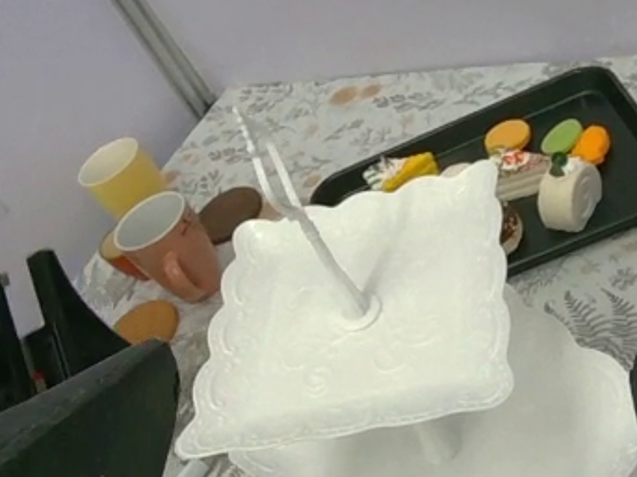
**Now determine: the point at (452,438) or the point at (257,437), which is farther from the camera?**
The point at (452,438)

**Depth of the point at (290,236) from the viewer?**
42.2cm

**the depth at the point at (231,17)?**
108.5cm

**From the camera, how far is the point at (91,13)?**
109.3cm

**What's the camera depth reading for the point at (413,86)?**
98.5cm

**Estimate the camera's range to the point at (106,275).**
99.6cm

